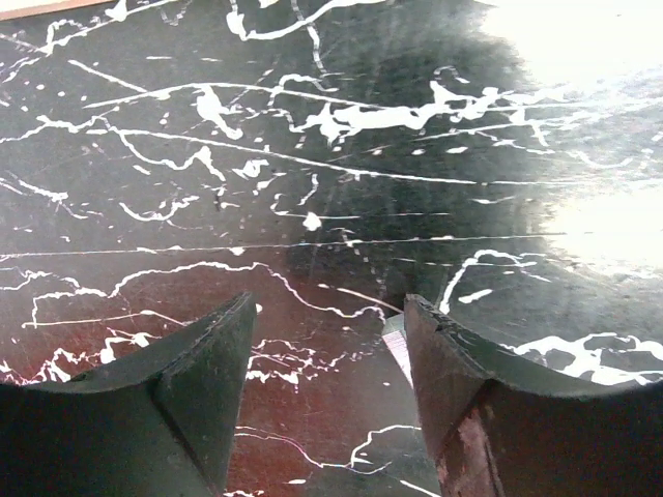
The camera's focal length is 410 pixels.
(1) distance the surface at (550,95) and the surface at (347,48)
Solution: Approx. 62 mm
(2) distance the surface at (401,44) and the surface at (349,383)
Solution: Approx. 132 mm
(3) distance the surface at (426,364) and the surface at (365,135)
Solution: Approx. 76 mm
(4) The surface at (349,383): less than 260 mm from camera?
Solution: Yep
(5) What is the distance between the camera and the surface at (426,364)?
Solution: Approx. 119 mm
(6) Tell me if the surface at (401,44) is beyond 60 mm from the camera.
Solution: Yep
